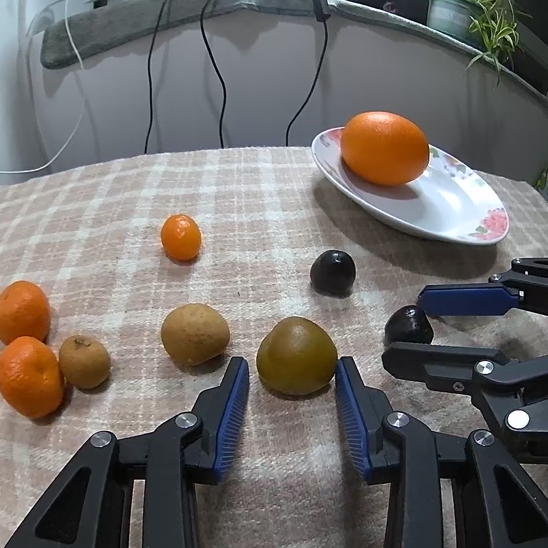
**Question:** If a hand at the photo's centre reaches for the small tangerine at column 181, row 236, does it go left or right?
**Answer:** Left.

**Question:** If the olive-brown round fruit at column 296, row 355 got shoved toward the small brown fruit at column 84, row 361, would it move to the right from the camera's view?
**Answer:** No.

**Question:** After a horizontal flip of the picture, which one should I tell a viewer is the leftmost, the tan fruit at column 195, row 333 or the small brown fruit at column 84, row 361?
**Answer:** The tan fruit.

**Question:** Suppose the olive-brown round fruit at column 296, row 355 and the tan fruit at column 195, row 333 swapped positions. From the camera's view, which side of the tan fruit at column 195, row 333 would the olive-brown round fruit at column 296, row 355 sit on, left or right?
**Answer:** Left.

**Question:** Does the small tangerine at column 181, row 236 fail to be nearer the lens than the small brown fruit at column 84, row 361?
**Answer:** Yes.

**Question:** To focus on the small tangerine at column 181, row 236 instead of the small brown fruit at column 84, row 361, should a photographer set the lens nearer or farther?
**Answer:** Farther.

